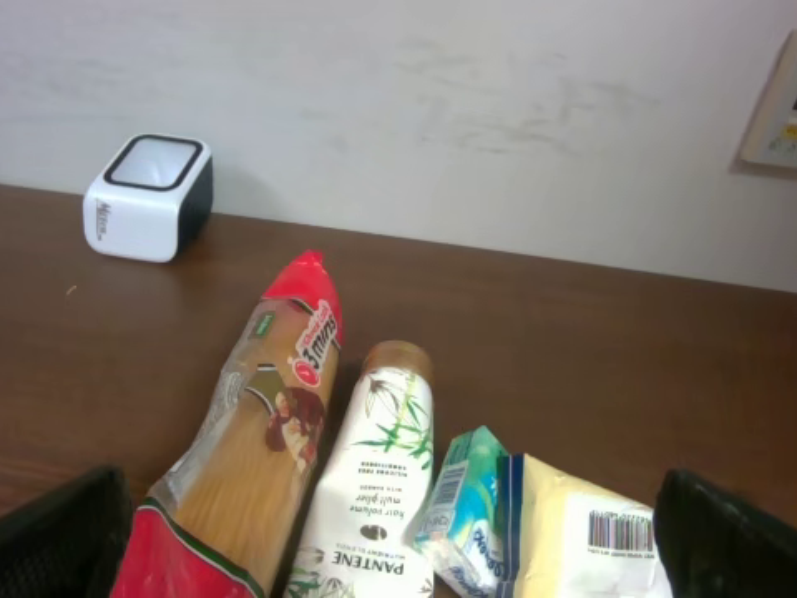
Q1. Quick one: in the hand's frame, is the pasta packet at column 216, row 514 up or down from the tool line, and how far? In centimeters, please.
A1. You'd move 10.0 cm down.

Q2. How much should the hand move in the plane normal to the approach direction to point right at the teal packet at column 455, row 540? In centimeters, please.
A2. Shift 2.8 cm to the right and 12.5 cm down.

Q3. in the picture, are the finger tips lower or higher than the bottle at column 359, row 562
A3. In the picture, the finger tips appear higher than the bottle at column 359, row 562.

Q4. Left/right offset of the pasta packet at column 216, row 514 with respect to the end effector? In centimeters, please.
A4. It comes to 7.1 cm to the left.

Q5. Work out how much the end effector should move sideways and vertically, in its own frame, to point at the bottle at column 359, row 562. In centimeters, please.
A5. The in-plane displacement from the gripper axis to the bottle at column 359, row 562 amounts to 1.4 cm to the left and 13.7 cm down.

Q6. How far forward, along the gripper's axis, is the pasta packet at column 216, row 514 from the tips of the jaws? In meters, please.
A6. 0.089 m in the pointing direction.

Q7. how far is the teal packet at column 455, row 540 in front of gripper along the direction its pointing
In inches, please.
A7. About 3.9 in.

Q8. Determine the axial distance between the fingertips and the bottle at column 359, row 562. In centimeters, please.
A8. 9.8 cm.

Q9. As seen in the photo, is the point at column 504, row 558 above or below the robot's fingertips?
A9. In the photo, the point at column 504, row 558 is below the robot's fingertips.

